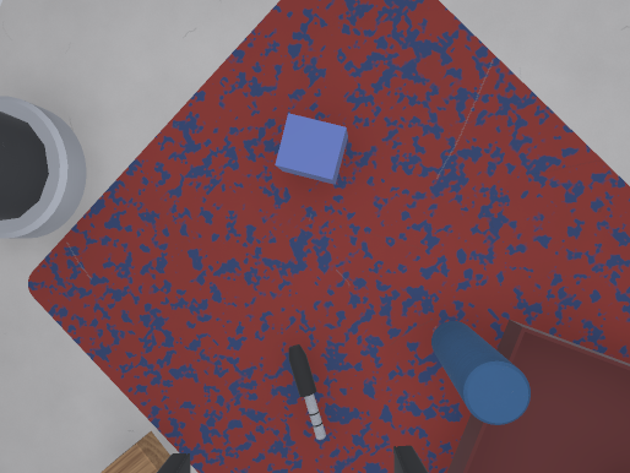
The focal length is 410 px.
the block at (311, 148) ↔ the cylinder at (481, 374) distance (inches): 5.9
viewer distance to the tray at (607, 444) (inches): 9.3
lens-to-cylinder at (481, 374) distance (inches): 6.5
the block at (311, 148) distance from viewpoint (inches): 9.6
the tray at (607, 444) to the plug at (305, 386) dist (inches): 7.3
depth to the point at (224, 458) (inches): 10.6
